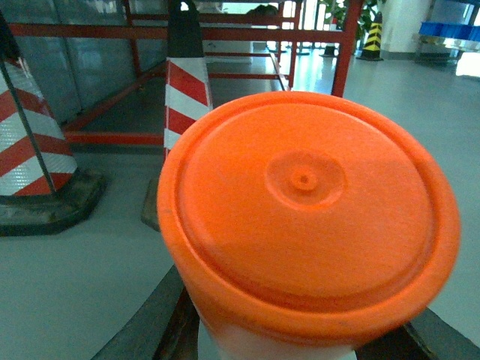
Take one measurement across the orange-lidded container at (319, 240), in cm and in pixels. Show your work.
Physical span ≈ 6.0 cm
Endpoints: (245, 96), (371, 339)
Span in the image = √((371 - 245)² + (339 - 96)²) = 274 px
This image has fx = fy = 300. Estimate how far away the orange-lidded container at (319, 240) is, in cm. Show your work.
Distance from the camera = focal length · physical span / span in the image = 300 · 6.0 / 274 = 6.6 cm
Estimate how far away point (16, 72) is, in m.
0.85
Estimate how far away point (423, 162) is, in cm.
6.2
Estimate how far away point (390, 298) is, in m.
0.06
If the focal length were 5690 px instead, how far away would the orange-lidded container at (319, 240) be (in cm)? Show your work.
Distance from the camera = focal length · physical span / span in the image = 5690 · 6.0 / 274 = 124.6 cm
